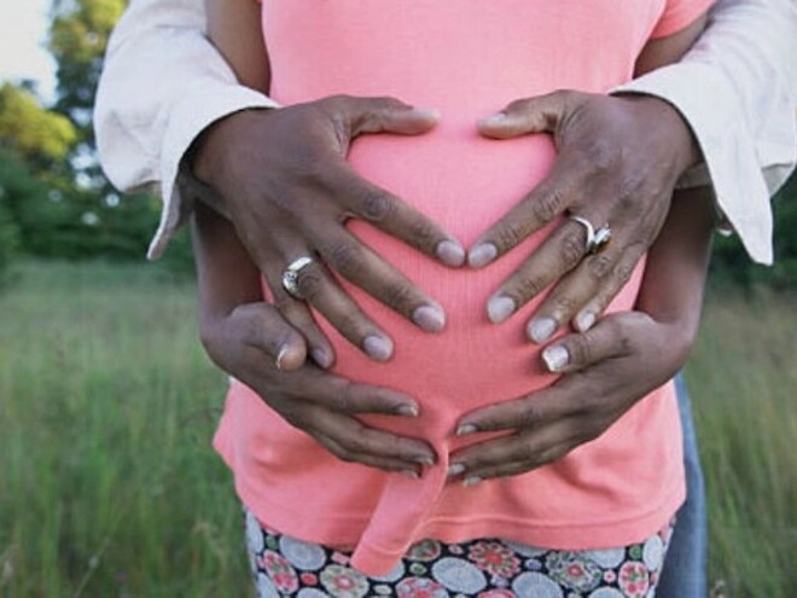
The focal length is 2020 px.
i need the depth for the hem of pink shirt at x=457, y=528
A rough figure will do. 1.4 m
What distance is the shirt cuff at x=717, y=147 from the camera at? A rough figure will do. 1.4 m
